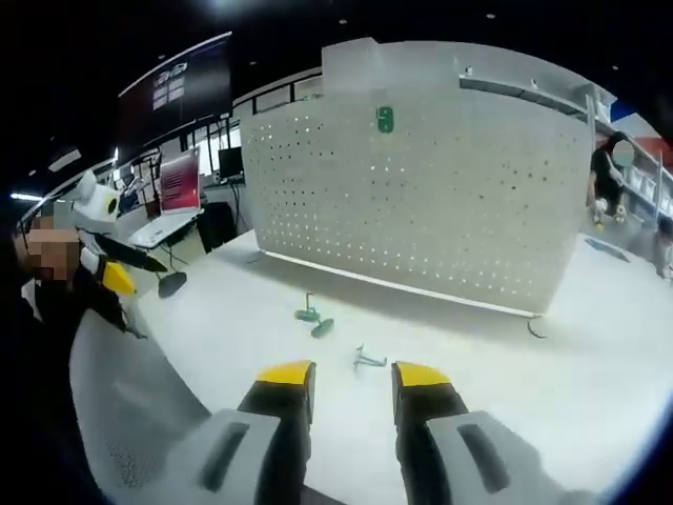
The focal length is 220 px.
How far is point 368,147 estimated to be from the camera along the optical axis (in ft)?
1.102

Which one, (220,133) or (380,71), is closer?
(380,71)

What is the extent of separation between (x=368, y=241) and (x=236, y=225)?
8.507 feet

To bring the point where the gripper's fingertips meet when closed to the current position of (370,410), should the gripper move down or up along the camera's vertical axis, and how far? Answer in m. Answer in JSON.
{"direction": "down", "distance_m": 0.129}

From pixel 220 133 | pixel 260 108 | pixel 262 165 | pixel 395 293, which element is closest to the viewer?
pixel 395 293

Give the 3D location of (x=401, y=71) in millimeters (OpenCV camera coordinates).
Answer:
(633, -2309, 1961)

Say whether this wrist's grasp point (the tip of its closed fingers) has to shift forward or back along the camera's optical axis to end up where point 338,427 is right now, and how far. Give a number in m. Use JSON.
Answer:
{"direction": "forward", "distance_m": 0.077}

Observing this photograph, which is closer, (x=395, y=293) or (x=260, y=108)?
(x=395, y=293)

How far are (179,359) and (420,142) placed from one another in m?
0.533

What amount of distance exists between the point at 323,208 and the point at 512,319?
1.418 ft

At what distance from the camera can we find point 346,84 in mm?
2234

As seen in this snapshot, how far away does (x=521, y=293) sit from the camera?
0.316 meters

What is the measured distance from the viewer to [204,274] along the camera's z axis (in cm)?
51.3

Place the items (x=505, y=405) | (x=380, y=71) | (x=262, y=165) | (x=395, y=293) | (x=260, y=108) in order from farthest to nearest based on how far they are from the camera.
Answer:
(x=260, y=108)
(x=380, y=71)
(x=262, y=165)
(x=395, y=293)
(x=505, y=405)

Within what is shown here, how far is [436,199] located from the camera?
0.326 meters

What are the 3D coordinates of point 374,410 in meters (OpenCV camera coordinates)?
(0.030, 0.184, 0.223)

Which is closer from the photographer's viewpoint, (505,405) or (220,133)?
(505,405)

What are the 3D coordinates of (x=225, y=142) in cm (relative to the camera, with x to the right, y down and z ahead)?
(-306.3, -286.5, 432.8)

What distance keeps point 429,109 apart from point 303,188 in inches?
11.23

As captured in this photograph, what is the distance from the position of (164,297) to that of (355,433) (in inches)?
21.21

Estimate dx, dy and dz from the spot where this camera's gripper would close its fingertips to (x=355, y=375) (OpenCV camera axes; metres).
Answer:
(-0.003, 0.102, 0.145)

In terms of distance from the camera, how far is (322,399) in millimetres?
239

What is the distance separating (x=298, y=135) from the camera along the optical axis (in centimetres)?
38.0

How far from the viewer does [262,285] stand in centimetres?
46.4

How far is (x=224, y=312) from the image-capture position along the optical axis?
383 mm

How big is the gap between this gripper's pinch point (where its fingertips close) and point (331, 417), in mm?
164

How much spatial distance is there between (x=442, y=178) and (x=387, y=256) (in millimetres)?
178
